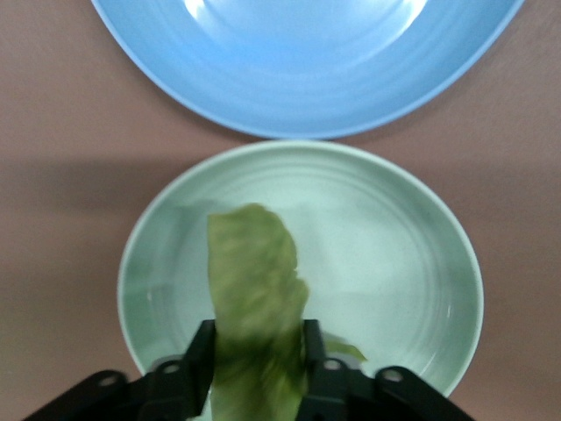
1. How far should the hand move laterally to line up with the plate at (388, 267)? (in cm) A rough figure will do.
right by 7 cm
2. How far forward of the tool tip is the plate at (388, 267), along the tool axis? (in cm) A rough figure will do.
3 cm
